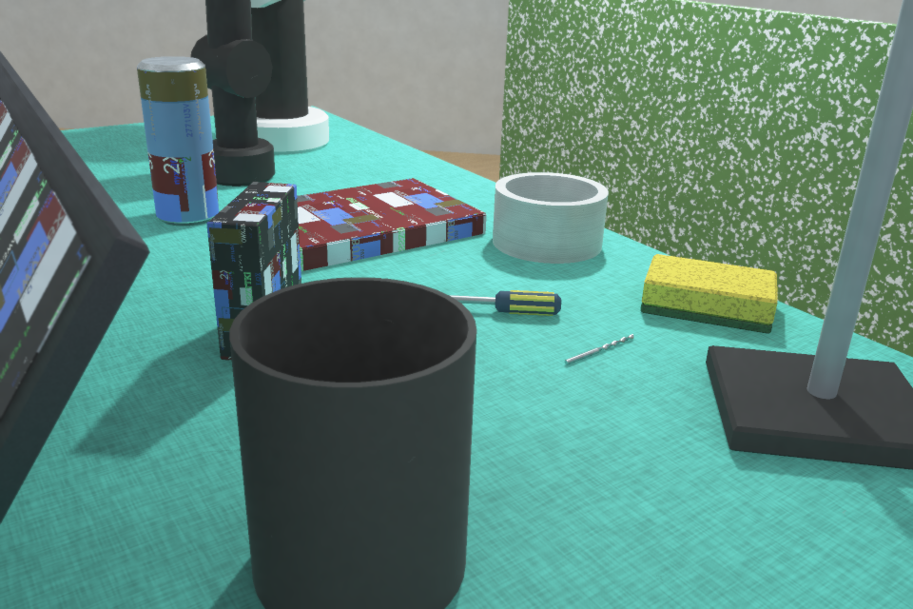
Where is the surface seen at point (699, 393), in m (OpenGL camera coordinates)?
(0.141, -0.051, -0.472)

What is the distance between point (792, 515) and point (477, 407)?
0.546ft

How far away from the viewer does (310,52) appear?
13.099 ft

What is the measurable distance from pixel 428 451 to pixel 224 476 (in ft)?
0.504

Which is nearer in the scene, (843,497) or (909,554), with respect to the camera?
(909,554)

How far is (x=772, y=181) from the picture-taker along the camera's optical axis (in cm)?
98.1

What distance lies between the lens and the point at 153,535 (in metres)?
0.350

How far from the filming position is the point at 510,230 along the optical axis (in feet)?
2.139

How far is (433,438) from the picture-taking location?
0.276 meters

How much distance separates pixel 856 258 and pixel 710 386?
11.3 cm

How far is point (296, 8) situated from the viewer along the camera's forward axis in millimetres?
889

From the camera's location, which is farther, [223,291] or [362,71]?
[362,71]

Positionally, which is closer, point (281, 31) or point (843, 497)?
point (843, 497)

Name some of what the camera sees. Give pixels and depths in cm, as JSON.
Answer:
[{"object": "screwdriver", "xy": [519, 302], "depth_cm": 55.2}]

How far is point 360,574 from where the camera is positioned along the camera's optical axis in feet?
0.941

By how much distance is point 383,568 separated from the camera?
28.8cm

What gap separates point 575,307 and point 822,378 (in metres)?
0.180

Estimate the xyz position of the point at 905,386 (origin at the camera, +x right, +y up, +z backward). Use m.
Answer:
(0.252, -0.046, -0.456)
